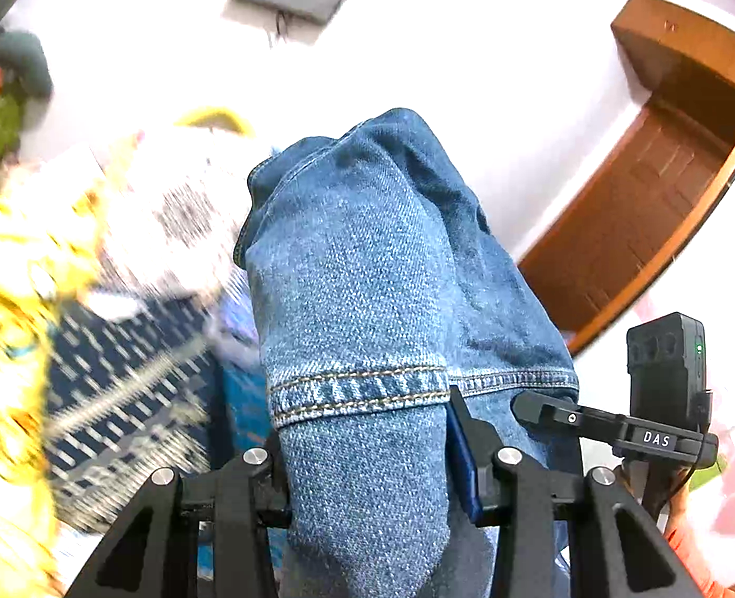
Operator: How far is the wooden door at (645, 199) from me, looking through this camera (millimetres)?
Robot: 1359
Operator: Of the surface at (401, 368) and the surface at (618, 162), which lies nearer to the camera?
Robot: surface at (401, 368)
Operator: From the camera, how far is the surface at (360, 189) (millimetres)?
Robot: 130
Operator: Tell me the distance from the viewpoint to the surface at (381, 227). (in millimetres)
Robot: 119
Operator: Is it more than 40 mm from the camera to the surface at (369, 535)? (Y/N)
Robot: Y
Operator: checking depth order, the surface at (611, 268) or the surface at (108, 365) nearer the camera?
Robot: surface at (108, 365)
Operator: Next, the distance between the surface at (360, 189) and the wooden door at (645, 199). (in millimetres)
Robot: 2170
